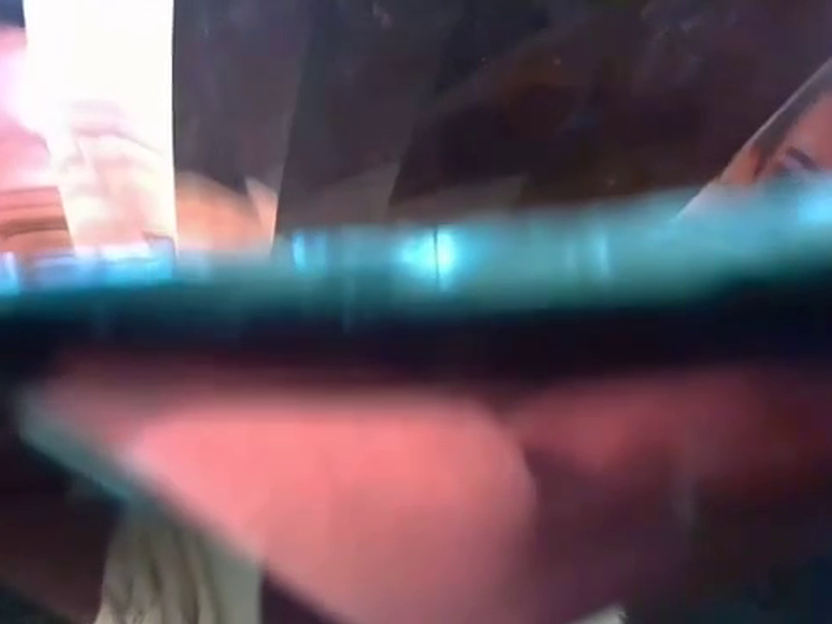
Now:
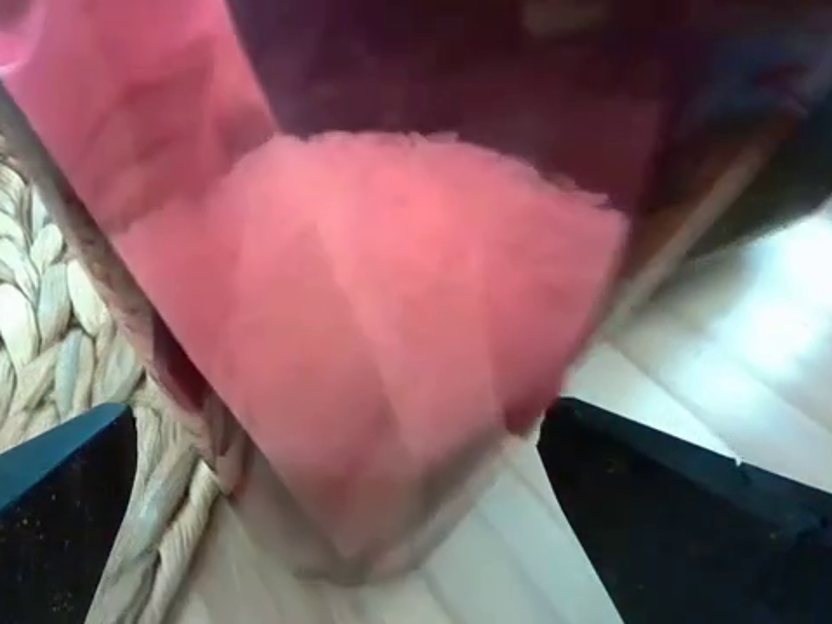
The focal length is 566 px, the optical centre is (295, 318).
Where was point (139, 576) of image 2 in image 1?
out of view
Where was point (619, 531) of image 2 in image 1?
on the gripper
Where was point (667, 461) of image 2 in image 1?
on the gripper
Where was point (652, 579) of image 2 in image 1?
on the gripper
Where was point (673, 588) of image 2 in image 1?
on the gripper
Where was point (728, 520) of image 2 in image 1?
on the gripper
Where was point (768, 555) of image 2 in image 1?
on the gripper
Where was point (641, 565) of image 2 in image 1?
on the gripper
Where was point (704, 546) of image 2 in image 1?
on the gripper
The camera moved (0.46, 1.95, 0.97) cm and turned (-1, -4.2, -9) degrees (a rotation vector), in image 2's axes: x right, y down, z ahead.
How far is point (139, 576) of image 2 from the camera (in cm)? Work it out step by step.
In image 1: out of view, so can't triangulate
Depth by eye ≈ 13.4 cm
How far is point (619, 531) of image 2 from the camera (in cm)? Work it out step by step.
In image 1: it moves with the camera, so can't triangulate
Depth by eye ≈ 8.4 cm
